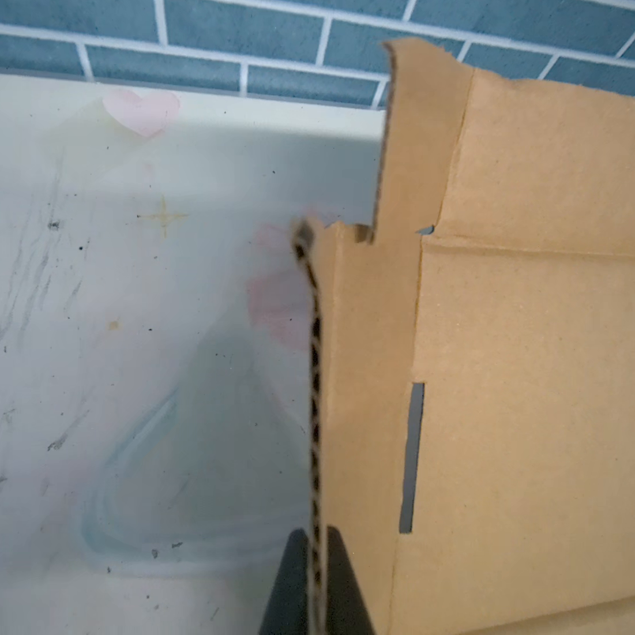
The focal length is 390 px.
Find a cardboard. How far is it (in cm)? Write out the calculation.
Pixel: (628, 314)
Edge pixels: (594, 90), (594, 604)
Size in pixels = 604 - 90 = 514 px
Physical size ≈ 21.3 cm
Depth = focal length · physical size / size in pixels = 390 · 21.3 / 514 = 16.2 cm
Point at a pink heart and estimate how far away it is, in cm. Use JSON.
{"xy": [143, 114], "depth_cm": 28.6}
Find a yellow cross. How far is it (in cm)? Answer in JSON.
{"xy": [162, 218], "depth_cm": 25.0}
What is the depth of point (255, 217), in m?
0.26
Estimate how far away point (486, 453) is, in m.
0.16
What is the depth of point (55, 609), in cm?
15.6
